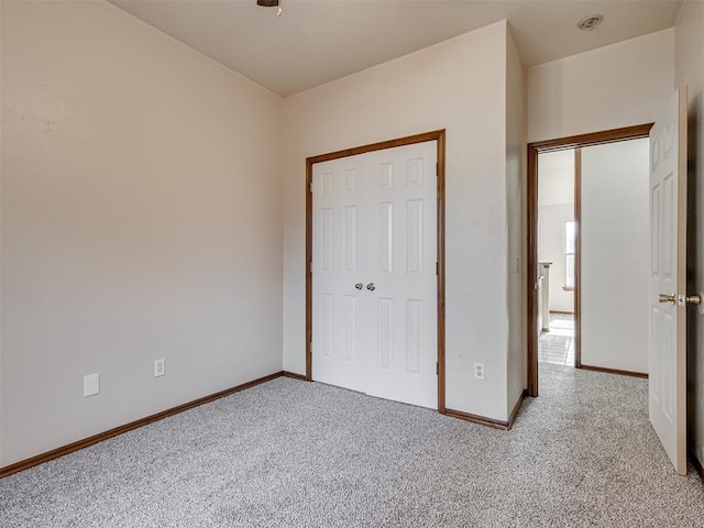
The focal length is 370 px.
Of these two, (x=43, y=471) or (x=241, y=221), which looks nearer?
(x=43, y=471)

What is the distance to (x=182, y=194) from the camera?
2.71 m

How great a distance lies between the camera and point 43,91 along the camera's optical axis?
2016 millimetres

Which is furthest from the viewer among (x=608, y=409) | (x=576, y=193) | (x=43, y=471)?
(x=576, y=193)

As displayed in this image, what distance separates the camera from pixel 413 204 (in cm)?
282

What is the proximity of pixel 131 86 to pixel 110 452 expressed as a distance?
7.39ft

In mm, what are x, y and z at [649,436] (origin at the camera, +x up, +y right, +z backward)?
(-1069, 1847, -2295)

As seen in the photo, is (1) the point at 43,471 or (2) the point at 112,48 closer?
(1) the point at 43,471

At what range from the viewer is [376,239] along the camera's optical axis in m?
3.01

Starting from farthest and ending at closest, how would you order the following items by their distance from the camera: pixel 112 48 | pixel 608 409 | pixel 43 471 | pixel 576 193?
pixel 576 193, pixel 608 409, pixel 112 48, pixel 43 471

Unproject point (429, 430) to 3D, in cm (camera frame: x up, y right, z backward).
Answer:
(-107, 50, -238)

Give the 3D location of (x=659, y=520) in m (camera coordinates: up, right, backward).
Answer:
(-1.08, 1.29, -1.55)

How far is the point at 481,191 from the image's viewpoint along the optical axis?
2.51 m

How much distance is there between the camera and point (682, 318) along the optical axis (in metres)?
1.86

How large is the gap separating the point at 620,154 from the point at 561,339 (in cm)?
263

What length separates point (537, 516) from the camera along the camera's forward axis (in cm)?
157

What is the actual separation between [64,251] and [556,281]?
8.20 metres

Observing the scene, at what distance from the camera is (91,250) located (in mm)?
2203

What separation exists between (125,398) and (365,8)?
2.90 meters

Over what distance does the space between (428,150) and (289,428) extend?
2177 millimetres

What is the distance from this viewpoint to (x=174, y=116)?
105 inches

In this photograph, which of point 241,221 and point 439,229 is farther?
point 241,221

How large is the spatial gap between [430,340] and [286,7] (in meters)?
2.42
